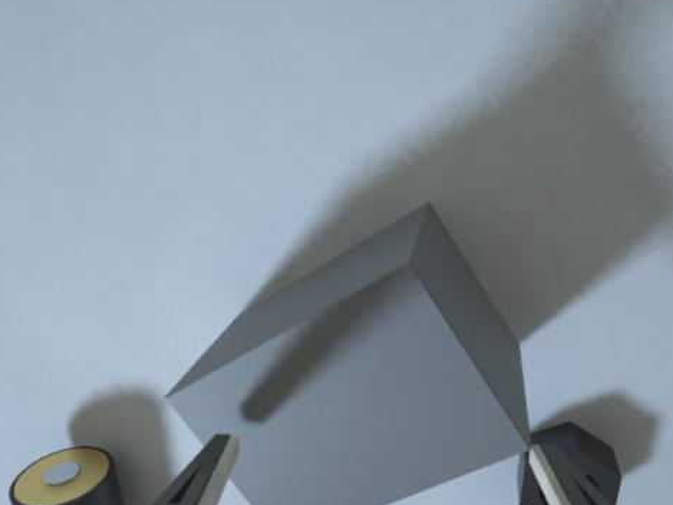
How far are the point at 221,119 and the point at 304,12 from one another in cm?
3.6

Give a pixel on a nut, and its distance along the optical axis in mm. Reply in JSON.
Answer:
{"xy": [581, 455], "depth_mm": 159}

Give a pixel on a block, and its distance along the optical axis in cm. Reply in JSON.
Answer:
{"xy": [362, 382], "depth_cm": 12.7}

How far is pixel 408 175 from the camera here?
0.159 metres

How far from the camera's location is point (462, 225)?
0.525 feet

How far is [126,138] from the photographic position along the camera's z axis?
0.174 meters

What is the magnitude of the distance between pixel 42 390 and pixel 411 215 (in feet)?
0.491

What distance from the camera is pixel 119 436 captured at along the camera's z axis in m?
0.213

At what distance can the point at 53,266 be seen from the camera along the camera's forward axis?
0.640ft

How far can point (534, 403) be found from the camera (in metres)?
0.172

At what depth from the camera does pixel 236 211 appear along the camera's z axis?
0.174 m

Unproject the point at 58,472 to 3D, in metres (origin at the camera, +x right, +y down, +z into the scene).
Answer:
(-0.095, 0.075, 0.202)

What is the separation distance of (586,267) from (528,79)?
2.00 inches

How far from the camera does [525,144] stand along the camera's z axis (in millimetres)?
150

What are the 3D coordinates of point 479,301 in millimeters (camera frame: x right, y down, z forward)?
(37, 13, 151)
